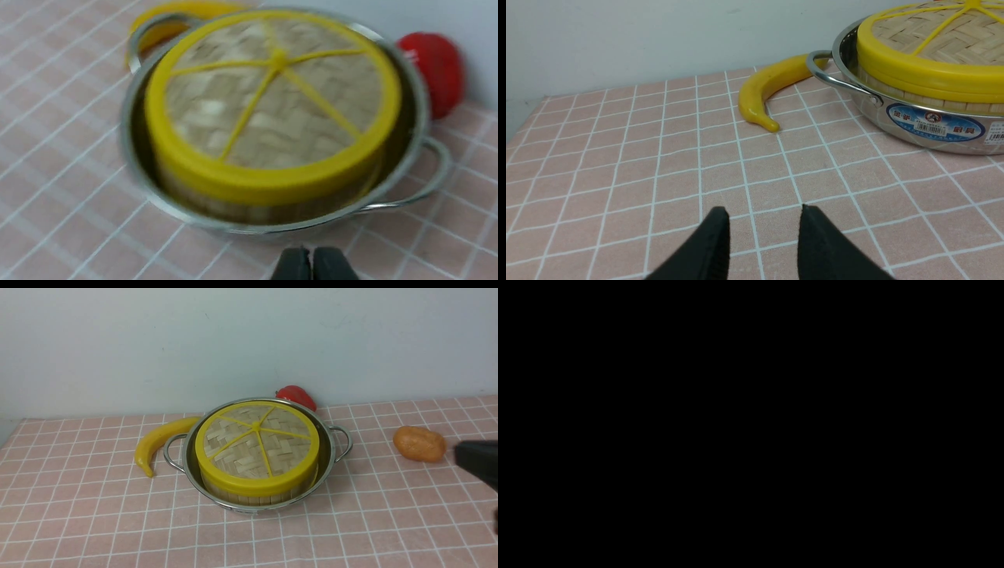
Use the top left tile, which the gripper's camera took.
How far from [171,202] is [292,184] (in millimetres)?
81

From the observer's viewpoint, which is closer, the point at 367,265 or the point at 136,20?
the point at 367,265

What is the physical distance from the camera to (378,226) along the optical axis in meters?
0.390

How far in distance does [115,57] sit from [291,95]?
234 mm

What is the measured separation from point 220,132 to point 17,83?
0.855 feet

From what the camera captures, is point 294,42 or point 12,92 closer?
point 294,42

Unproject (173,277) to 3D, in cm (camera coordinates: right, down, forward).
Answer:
(-5.4, 10.0, 35.9)

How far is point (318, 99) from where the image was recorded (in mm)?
343

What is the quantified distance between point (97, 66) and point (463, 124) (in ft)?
1.181

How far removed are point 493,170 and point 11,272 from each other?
397mm

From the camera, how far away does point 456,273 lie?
356 millimetres

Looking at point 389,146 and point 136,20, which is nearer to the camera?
point 389,146

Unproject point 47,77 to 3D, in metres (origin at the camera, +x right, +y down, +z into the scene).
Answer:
(-0.192, -0.060, 0.495)

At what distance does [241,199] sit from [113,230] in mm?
124

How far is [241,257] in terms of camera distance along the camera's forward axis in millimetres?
361

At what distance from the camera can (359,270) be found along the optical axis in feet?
1.199

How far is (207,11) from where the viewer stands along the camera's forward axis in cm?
51.2

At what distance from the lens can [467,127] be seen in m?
0.455

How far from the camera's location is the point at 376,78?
13.91 inches

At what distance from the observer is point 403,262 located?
1.200 ft

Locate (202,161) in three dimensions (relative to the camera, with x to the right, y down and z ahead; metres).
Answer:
(-0.030, 0.014, 0.319)
